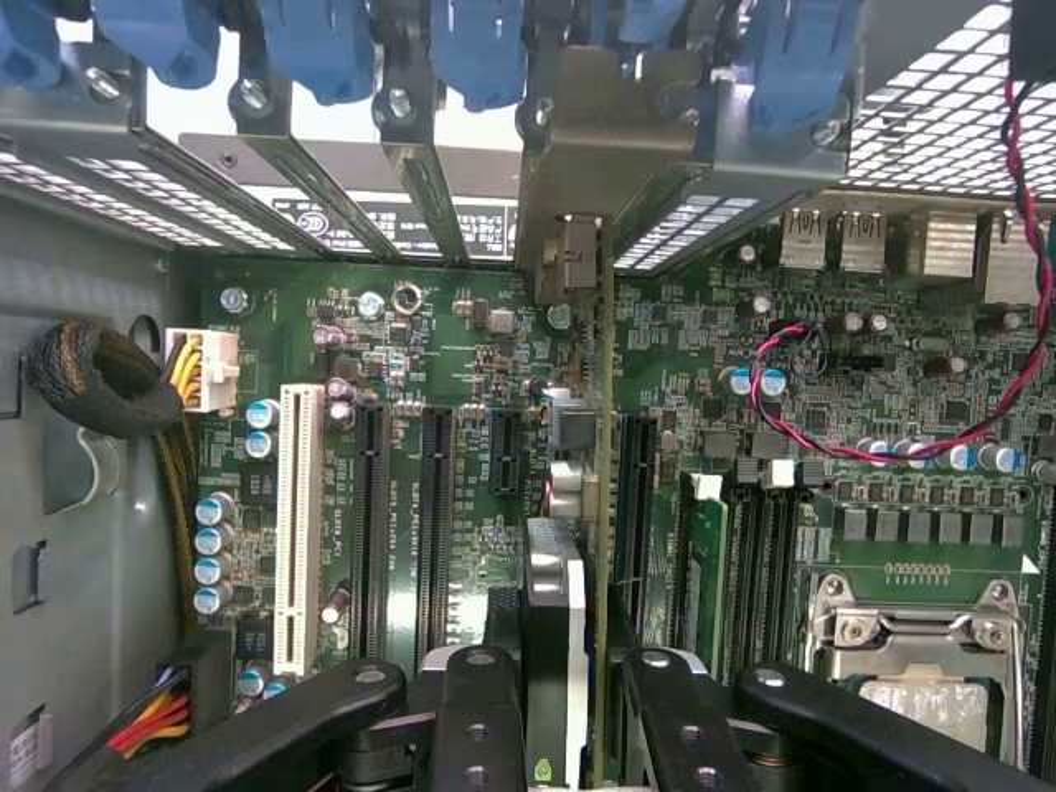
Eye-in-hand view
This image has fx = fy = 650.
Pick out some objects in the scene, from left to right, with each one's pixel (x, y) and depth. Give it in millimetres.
- black braided cable: [88, 372], 138 mm
- blue plastic clip: [179, 40], 80 mm
- white power connector: [216, 378], 182 mm
- white PCI slot: [301, 433], 190 mm
- blue plastic clip: [325, 47], 80 mm
- black PCIe slot: [368, 573], 203 mm
- black PCIe slot: [438, 423], 202 mm
- blue plastic clip: [477, 50], 81 mm
- black PCIe slot: [505, 424], 201 mm
- black PCIe slot: [639, 434], 199 mm
- green motherboard: [735, 545], 207 mm
- black PCIe slot: [761, 523], 206 mm
- blue plastic clip: [797, 55], 80 mm

